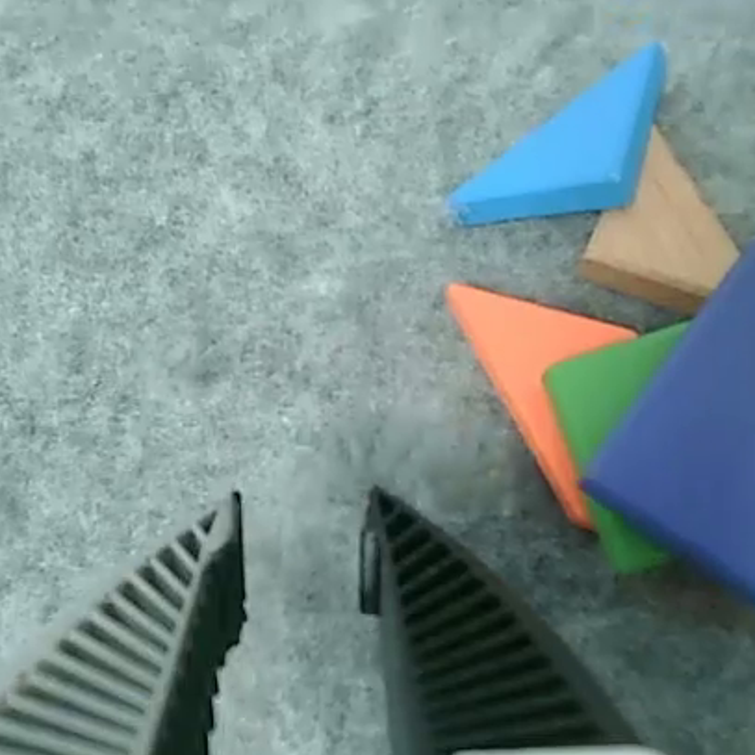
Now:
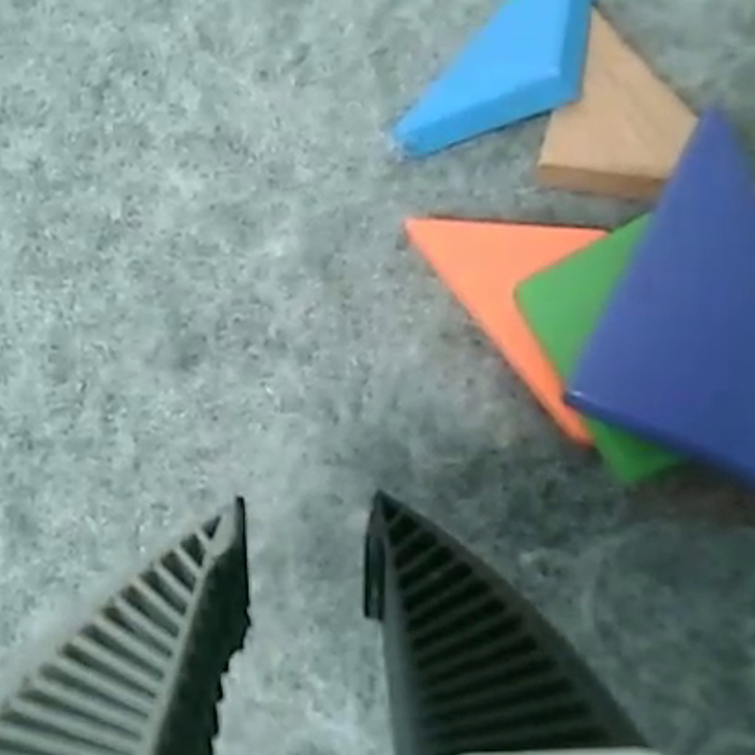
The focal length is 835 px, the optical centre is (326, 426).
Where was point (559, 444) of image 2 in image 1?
[558, 522]
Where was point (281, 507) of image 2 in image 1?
[280, 536]
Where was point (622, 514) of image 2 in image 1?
[606, 598]
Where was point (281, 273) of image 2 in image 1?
[317, 310]
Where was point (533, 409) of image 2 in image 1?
[539, 484]
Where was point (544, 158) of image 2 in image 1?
[588, 253]
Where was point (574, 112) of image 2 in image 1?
[622, 215]
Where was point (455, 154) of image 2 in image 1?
[501, 231]
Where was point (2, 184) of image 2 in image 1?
[51, 168]
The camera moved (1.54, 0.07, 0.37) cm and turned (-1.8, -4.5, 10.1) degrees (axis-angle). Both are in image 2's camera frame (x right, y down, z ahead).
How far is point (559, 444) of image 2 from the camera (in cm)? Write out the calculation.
Match in image 1: (558, 522)
Lens distortion: small
Corrected for the turn = (558, 522) rotated by (1.8, 4.5, -10.1) degrees = (641, 449)
Disparity in x = 641 − 559 = 82 px
Pixels from centre = 641 − 326 = 315 px
Depth = (focal length × move right − pixels from centre × move ahead) ÷ disparity = (835 × 1.54 − 315 × 0.37) ÷ 82 = (1285.9 − 116.55) ÷ 82 = 1169.35 ÷ 82 = 14.3 cm
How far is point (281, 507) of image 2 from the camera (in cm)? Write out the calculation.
Match in image 1: (280, 536)
Lens distortion: small
Corrected for the turn = (280, 536) rotated by (1.8, 4.5, -10.1) degrees = (363, 510)
Disparity in x = 363 − 281 = 82 px
Pixels from centre = 363 − 326 = 37 px
Depth = (focal length × move right − pixels from centre × move ahead) ÷ disparity = (835 × 1.54 − 37 × 0.37) ÷ 82 = (1285.9 − 13.69) ÷ 82 = 1272.21 ÷ 82 = 15.5 cm
